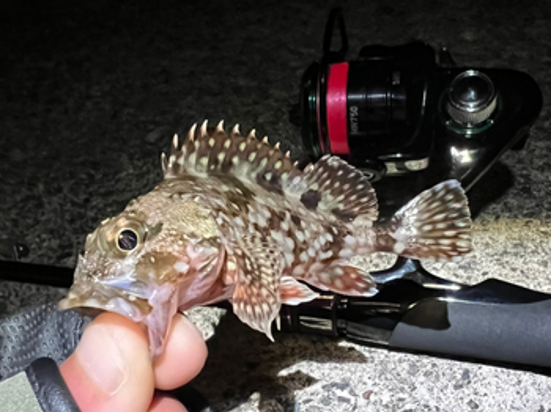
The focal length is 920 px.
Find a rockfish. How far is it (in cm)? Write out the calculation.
Position in the image: (252, 235)
Edge pixels: (79, 257), (466, 206)
Size in pixels = √((466 − 79)² + (257 − 206)²) = 390 px
Physical size ≈ 15.9 cm
Depth = focal length × physical size / size in pixels = 920 × 15.9 / 390 = 37.5 cm
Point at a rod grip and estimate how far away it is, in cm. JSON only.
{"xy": [518, 327], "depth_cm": 42.1}
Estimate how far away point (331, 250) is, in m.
0.40
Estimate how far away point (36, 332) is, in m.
0.41
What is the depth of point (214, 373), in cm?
47.1
